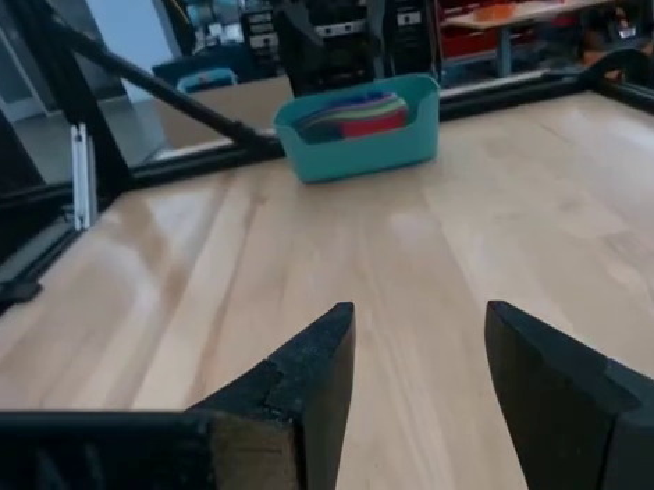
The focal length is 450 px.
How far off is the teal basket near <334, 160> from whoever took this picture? It's 51.4 centimetres away.
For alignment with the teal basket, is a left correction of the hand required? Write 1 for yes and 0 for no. 1
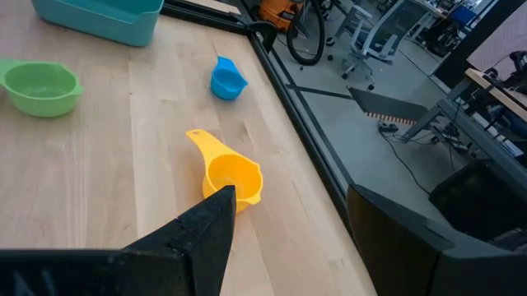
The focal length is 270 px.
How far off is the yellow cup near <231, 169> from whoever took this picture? It's 35.8 centimetres away.
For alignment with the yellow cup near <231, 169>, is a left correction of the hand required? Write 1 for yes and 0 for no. 1
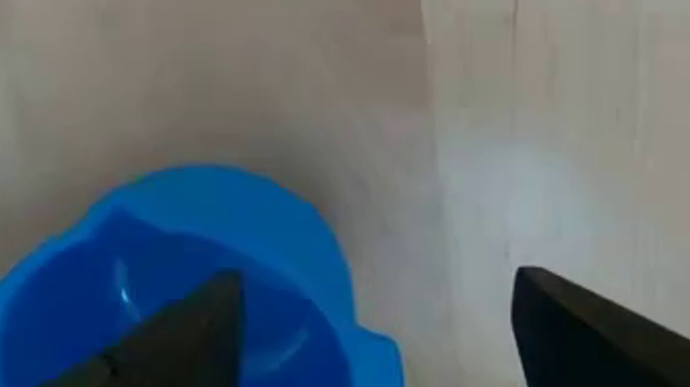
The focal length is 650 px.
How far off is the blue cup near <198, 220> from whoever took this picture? It's 14.1 centimetres away.
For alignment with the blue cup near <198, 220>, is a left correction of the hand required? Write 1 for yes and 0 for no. 1
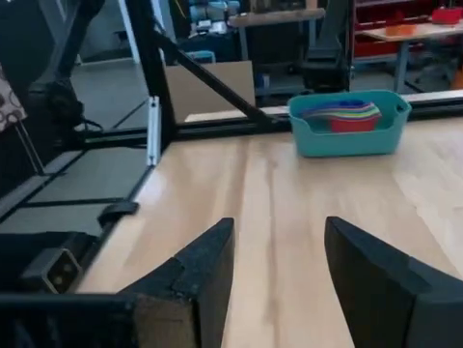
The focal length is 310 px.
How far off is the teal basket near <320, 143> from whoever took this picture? It's 52.9 centimetres away.
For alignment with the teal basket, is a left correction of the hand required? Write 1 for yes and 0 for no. 0
